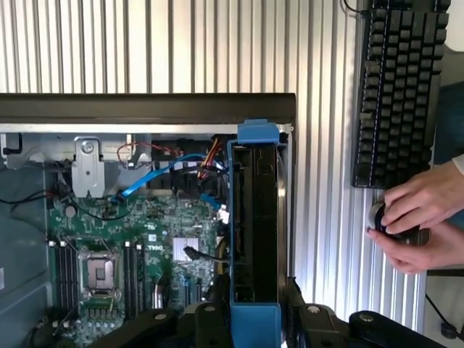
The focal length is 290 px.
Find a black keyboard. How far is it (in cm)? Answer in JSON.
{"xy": [407, 29], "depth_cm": 45.6}
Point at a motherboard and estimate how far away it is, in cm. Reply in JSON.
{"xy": [119, 264], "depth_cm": 50.9}
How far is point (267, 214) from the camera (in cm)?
12.3
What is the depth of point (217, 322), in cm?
9.3
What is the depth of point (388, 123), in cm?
46.4
